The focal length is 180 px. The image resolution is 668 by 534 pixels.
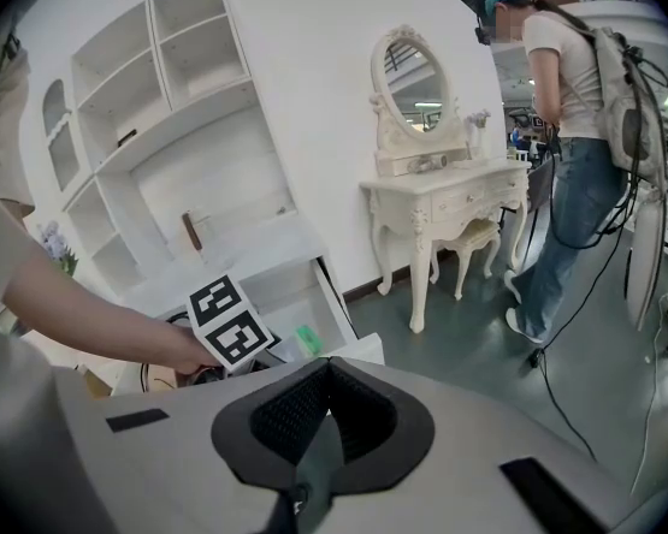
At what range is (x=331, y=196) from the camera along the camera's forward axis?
89.2 centimetres

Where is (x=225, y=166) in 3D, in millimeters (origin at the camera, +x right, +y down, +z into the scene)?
(-482, -447, 681)

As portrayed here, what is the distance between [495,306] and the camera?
2.858ft

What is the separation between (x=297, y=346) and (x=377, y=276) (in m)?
0.96

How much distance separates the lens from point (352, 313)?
115.3 cm

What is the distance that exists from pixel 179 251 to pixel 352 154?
39.41 inches

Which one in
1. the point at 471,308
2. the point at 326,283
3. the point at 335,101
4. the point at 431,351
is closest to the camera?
the point at 326,283

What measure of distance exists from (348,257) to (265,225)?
22.03 inches

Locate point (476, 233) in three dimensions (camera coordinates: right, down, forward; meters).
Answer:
(0.763, -0.178, 0.826)

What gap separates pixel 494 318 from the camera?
2.687 feet

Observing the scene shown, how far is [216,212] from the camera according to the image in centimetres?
75.2

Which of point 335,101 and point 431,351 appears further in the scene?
point 431,351

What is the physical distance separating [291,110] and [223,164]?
0.39 m

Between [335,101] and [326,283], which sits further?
[335,101]

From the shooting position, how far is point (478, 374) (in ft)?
2.09

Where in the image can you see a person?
(578, 140)

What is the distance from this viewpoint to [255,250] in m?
0.46

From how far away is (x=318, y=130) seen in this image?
2.385 ft
